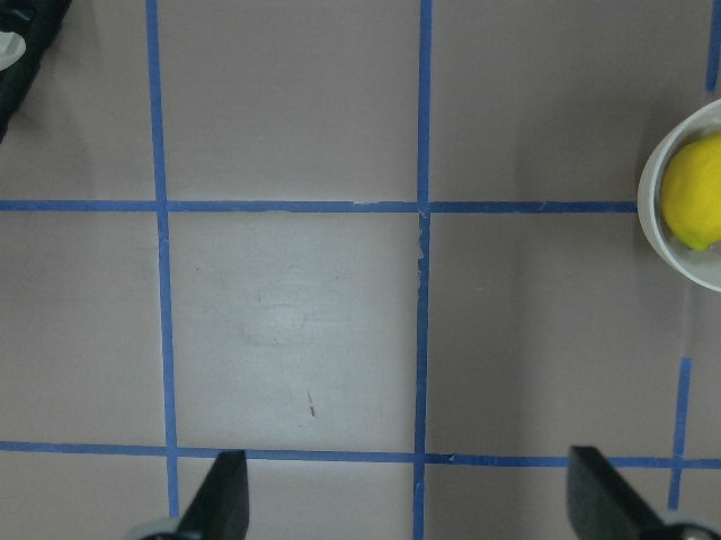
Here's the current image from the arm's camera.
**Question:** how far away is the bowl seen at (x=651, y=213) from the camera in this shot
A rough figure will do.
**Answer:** It's roughly 402 millimeters from the lens.

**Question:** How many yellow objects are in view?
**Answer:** There is one yellow object.

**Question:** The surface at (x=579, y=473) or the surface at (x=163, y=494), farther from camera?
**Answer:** That's the surface at (x=163, y=494).

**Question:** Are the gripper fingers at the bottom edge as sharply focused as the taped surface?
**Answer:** No, the gripper fingers look blurrier than the taped surface.

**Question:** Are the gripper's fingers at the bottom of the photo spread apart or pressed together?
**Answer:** Spread apart

